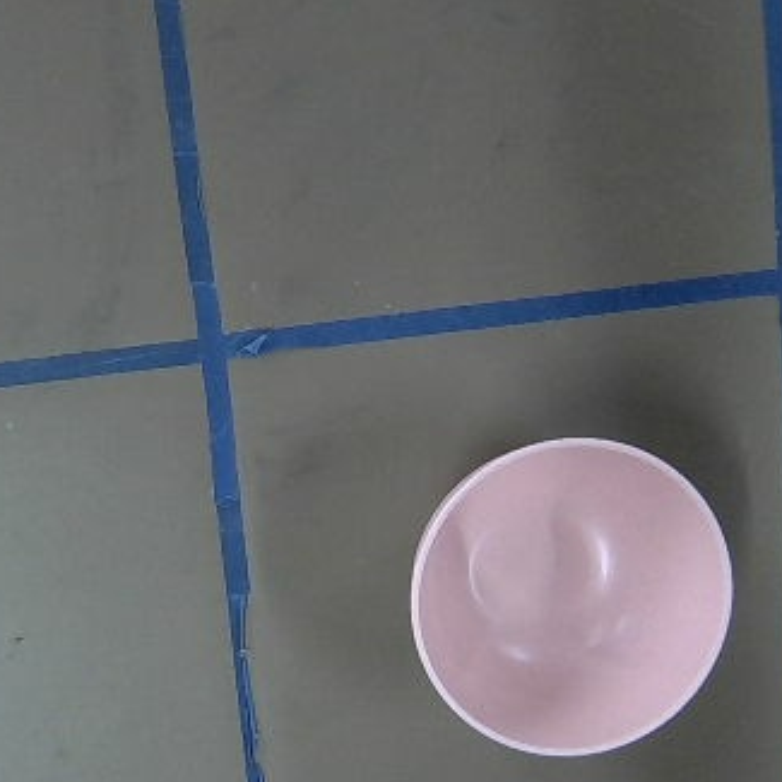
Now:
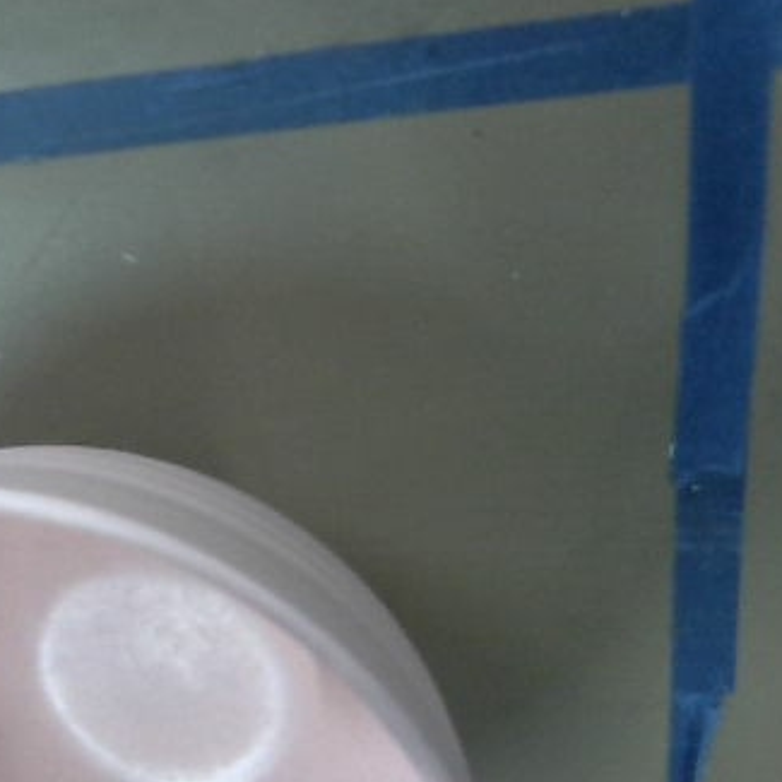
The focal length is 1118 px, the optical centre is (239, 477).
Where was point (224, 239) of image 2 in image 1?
[45, 417]
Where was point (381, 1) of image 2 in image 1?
[98, 337]
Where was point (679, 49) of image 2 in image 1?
[195, 352]
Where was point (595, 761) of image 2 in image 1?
[202, 630]
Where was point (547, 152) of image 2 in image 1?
[157, 385]
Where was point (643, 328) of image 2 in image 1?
[196, 446]
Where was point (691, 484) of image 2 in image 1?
[221, 504]
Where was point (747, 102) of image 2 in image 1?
[219, 369]
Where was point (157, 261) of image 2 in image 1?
[20, 426]
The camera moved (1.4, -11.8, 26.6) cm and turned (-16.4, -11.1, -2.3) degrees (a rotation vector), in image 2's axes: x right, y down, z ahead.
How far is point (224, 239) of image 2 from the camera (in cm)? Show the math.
In image 1: (45, 417)
Lens distortion: small
With the camera's turn undone = (45, 417) rotated by (16.4, 11.1, 2.3) degrees = (269, 80)
Shift in y = 80 − 239 = -159 px
Pixels from centre = 80 − 477 = -397 px
Depth = (focal length × move down − pixels from centre × move ahead) / shift = (1118 × (-11.8) − (-397) × 26.6) / (-159) = (-13192.4 − (-10560.2)) / (-159) = -2632.2 / (-159) = 16.6 cm
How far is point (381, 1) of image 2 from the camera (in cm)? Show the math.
In image 1: (98, 337)
Lens distortion: small
With the camera's turn undone = (98, 337) rotated by (16.4, 11.1, 2.3) degrees = (327, -11)
Shift in x = 327 − 381 = -54 px
Pixels from centre = 327 − 239 = 88 px
Depth = (focal length × move right − pixels from centre × move ahead) / shift = (1118 × 1.4 − 88 × 26.6) / (-54) = (1565.2 − 2340.8) / (-54) = -775.6 / (-54) = 14.4 cm
